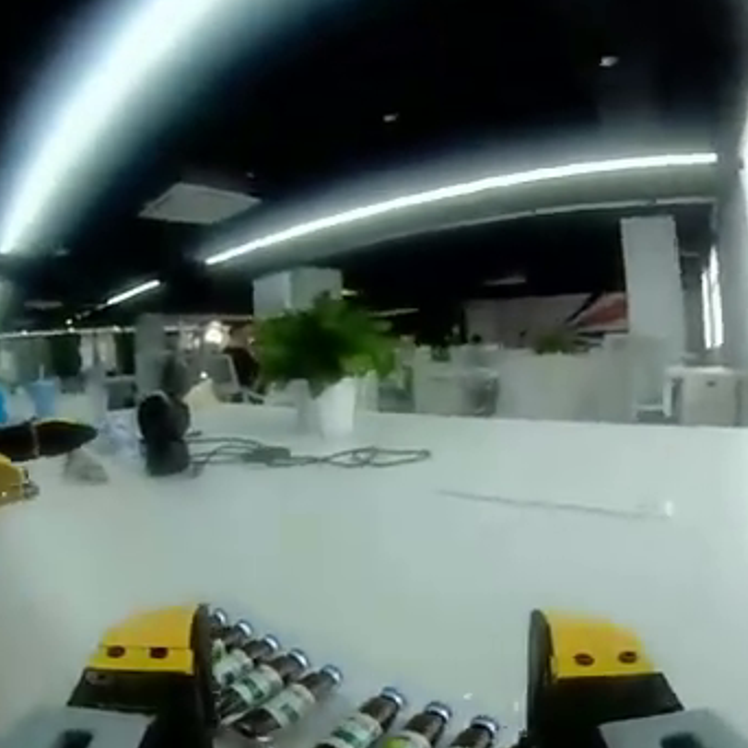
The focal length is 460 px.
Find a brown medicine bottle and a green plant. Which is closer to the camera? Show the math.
Brown medicine bottle: pixel (353, 738), depth: about 15.8 cm
Green plant: pixel (324, 344), depth: about 97.5 cm
Depths: 15.8 < 97.5
Closer to the camera: brown medicine bottle
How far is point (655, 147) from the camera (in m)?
3.007
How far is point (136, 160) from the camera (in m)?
3.105
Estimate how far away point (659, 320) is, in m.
3.769
